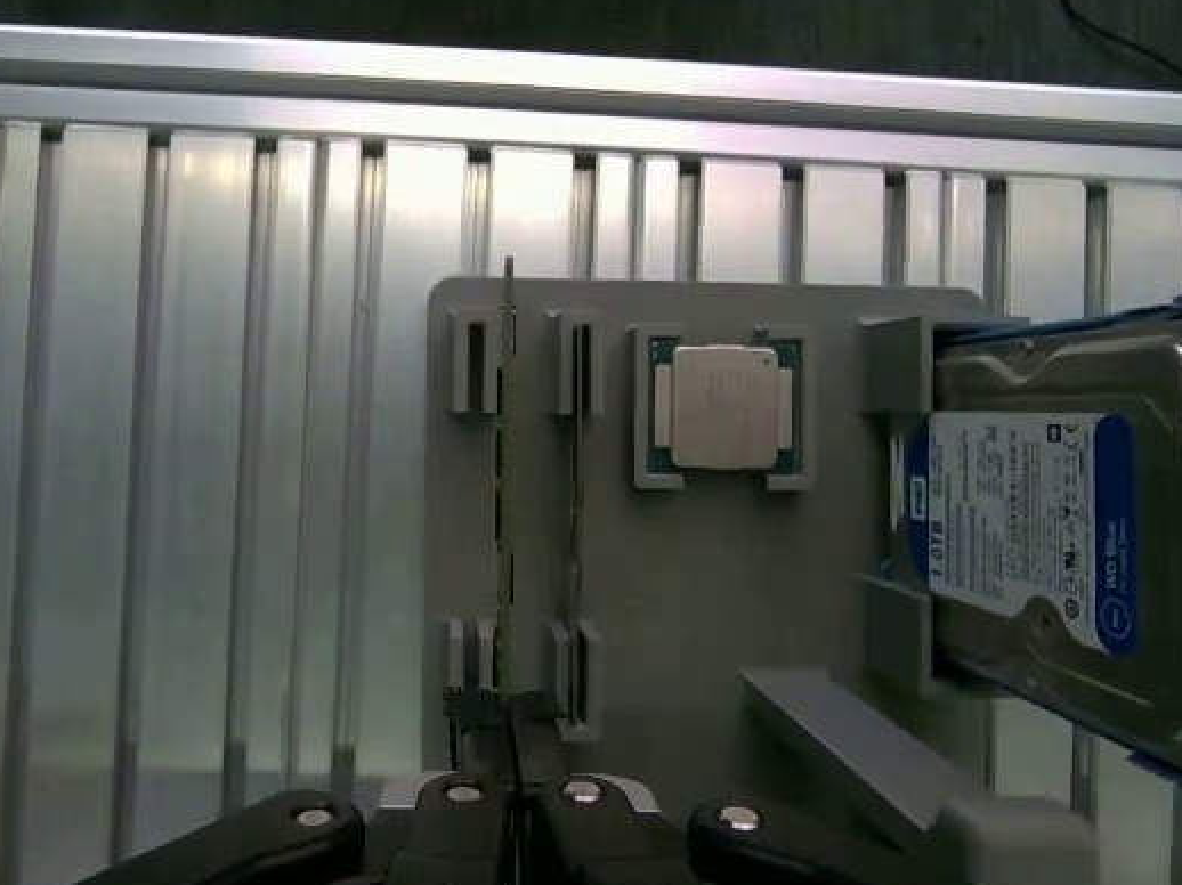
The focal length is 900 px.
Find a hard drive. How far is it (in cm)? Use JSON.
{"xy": [1043, 532], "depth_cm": 24.3}
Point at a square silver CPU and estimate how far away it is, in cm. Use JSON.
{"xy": [724, 407], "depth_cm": 31.5}
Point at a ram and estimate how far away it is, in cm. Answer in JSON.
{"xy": [573, 512], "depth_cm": 31.8}
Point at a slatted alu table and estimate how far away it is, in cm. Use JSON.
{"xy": [74, 512], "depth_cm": 32.7}
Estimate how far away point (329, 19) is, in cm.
119.4
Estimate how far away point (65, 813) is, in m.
0.323
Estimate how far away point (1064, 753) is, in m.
0.337
